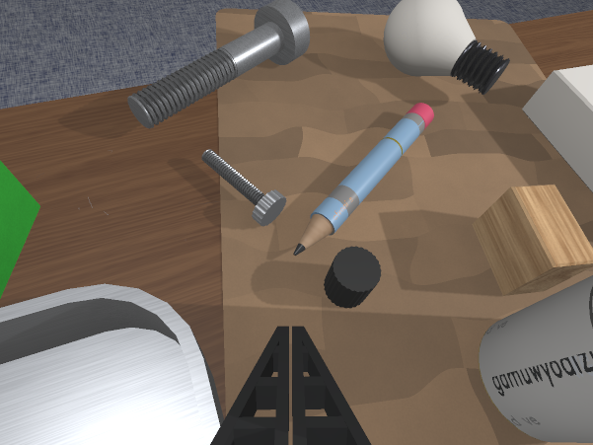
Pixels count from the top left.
Tell me how much more distant the marker at (365, 177) is than the cap at (351, 276). Report lengths in metres. Leave out the unit.
0.039

Any idea how far the spot at (69, 247) is from the marker at (365, 177), in metres? Leave out the unit.
0.153

nearer the camera? the spot at (120, 139) or the spot at (101, 399)
spot at (101, 399)

Could you estimate how far the bolt at (263, 203) is from the camera, in metres? Leave out the unit.
0.183

From the camera's viewpoint, is the block at (533, 240) closer in than the bulb at (439, 41)?
Yes.

